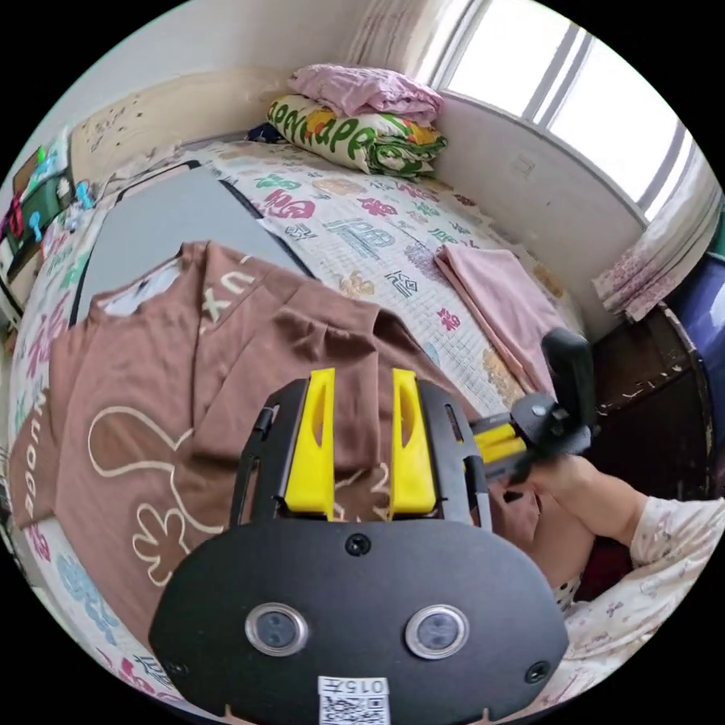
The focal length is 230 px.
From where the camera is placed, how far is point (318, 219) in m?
0.603

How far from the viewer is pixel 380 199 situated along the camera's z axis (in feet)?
2.700

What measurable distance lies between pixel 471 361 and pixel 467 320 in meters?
0.122

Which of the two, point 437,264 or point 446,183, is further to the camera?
point 446,183

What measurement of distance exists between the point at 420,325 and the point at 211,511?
1.631 feet

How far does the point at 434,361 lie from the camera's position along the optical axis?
437 millimetres

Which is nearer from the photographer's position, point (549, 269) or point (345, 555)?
point (345, 555)

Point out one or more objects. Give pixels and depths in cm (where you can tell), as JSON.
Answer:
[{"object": "folded pink garment", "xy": [498, 303], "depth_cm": 55.5}, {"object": "brown shirt", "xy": [135, 375]}, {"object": "patterned bed cover", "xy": [362, 238], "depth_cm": 59.7}]

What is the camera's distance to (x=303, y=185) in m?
0.745

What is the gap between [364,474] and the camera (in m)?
0.291

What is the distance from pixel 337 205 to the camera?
0.688 meters

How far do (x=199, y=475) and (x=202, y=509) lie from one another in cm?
4.7

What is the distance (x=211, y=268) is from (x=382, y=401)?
41.8 centimetres

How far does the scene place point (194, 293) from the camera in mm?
357

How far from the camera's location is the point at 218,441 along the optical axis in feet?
0.859

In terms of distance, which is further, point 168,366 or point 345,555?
point 168,366

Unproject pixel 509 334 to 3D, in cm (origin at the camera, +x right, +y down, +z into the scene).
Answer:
(37.5, -7.2, 50.4)

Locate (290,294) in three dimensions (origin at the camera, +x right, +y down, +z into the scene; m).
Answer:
(-0.133, -0.126, 0.395)
